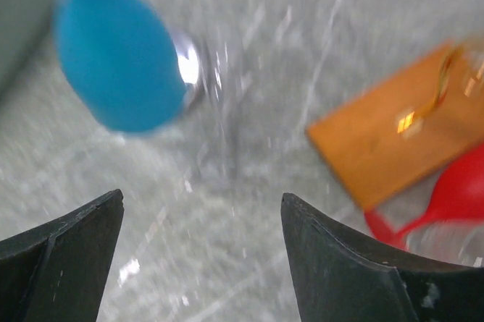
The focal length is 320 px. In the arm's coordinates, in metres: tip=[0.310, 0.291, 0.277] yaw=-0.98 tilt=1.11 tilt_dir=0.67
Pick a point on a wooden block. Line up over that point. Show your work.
Wooden block: pixel (380, 160)
Where the gripper would land: (243, 220)
Offset right in the picture ≈ 0.165 m
Offset up in the picture ≈ 0.068 m
Picture right, in the arm's axes = (cos(yaw), sin(yaw)) = (cos(-0.98), sin(-0.98)) = (0.557, -0.830)
Picture up, in the arm's axes = (-sin(yaw), cos(yaw)) = (0.830, 0.557)
Move = offset right · picture right + offset up · picture up = 0.165 · (0.557, -0.830) + 0.068 · (0.830, 0.557) = (0.148, -0.099) m
New position = tip + move = (0.310, 0.291) + (0.148, -0.099) = (0.458, 0.192) m
Distance to move = √(0.148² + (-0.099)²) = 0.178 m
Lined up to begin with (within 0.02 m)? 0.178 ≥ 0.02, so no
